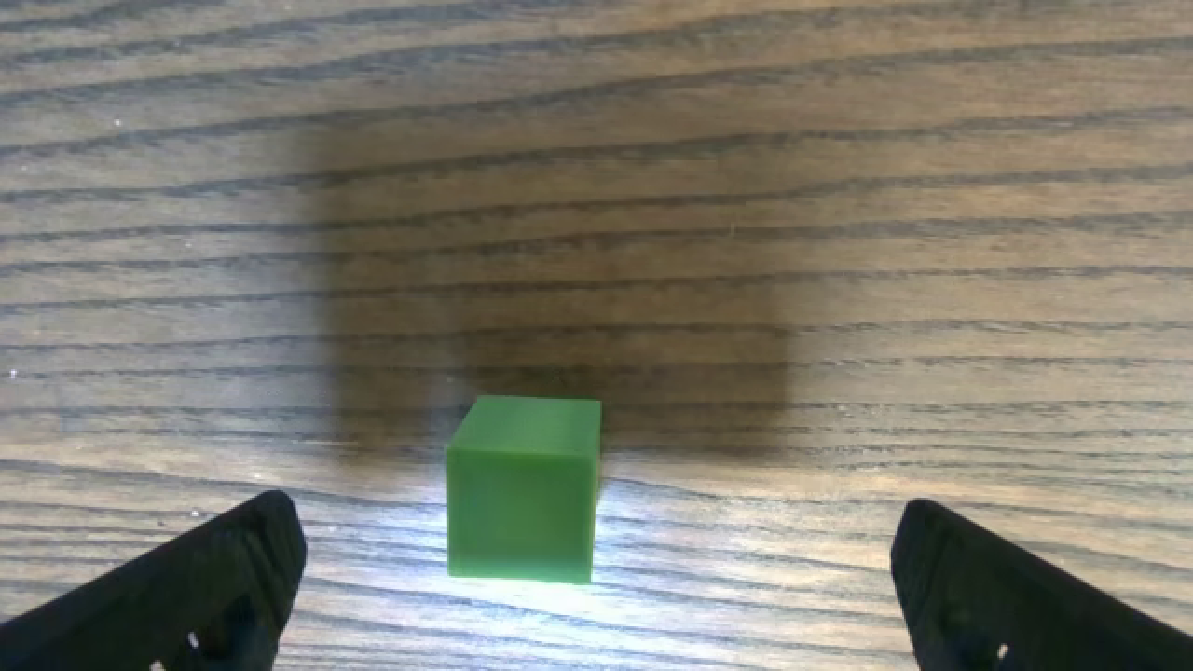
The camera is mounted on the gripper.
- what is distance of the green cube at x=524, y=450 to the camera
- That's 10.5 cm.
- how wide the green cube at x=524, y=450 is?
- Close to 2.6 cm.
